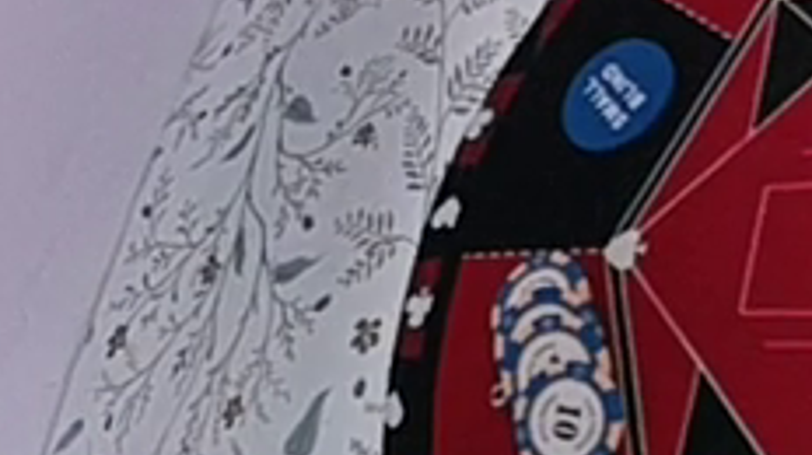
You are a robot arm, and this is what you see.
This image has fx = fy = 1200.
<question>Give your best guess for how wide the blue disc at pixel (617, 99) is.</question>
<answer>About 0.049 meters.</answer>
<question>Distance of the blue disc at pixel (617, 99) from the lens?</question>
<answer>About 0.433 meters.</answer>
